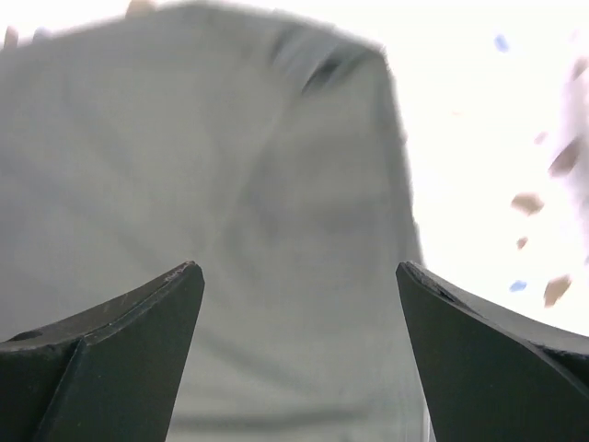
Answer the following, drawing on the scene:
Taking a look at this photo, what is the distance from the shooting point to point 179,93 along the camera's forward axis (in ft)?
0.750

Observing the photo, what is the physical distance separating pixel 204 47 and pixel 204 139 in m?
0.055

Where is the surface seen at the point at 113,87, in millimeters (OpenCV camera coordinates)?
(-121, -89, 231)

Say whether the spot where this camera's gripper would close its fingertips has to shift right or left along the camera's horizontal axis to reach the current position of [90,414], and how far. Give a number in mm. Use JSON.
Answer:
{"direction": "left", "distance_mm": 41}

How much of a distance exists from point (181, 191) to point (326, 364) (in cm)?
16.5

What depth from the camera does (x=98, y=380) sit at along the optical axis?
0.247 ft

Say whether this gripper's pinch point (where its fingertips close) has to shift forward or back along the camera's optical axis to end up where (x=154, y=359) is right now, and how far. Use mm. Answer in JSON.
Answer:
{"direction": "back", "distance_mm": 47}

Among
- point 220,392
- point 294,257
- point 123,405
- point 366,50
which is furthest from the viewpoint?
point 220,392

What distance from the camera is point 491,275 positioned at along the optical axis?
0.798 ft

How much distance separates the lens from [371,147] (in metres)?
0.227

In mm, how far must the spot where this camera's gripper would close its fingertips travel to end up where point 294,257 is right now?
103

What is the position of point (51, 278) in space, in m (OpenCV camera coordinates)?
(-0.193, 0.040, 0.276)

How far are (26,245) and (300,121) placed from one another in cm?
22.6

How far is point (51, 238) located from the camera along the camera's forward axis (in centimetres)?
26.6

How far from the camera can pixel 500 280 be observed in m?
0.244

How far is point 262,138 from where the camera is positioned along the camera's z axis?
232mm

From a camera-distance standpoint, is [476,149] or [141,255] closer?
[476,149]

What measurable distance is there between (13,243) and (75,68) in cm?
14.1

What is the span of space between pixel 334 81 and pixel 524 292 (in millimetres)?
189

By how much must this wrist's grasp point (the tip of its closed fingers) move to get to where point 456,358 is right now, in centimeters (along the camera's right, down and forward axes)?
(4.2, 1.7, -5.4)

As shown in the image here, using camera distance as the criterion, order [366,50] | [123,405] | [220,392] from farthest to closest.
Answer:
[220,392], [366,50], [123,405]

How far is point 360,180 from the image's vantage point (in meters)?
0.233

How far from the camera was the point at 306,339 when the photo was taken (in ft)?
0.886

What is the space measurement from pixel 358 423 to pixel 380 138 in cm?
22.1

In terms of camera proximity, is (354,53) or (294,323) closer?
(354,53)

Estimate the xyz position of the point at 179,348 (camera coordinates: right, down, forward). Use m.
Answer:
(-0.042, 0.042, 0.123)

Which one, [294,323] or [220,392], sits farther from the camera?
[220,392]
